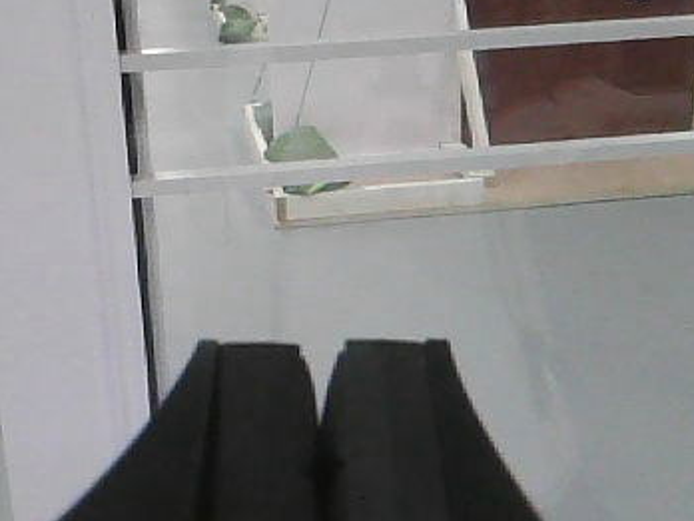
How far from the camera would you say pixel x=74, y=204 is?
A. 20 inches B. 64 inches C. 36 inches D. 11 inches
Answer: A
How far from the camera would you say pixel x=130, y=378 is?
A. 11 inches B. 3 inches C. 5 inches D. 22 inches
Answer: D
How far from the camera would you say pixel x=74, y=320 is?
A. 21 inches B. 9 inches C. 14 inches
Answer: A
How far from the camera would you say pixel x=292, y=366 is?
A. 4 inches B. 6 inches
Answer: A
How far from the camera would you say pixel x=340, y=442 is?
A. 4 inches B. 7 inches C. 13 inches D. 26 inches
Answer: A
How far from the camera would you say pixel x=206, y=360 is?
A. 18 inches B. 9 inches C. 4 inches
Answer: C
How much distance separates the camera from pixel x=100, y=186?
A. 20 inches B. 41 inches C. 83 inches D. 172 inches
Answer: A
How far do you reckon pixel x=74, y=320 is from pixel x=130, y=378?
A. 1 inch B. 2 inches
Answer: B
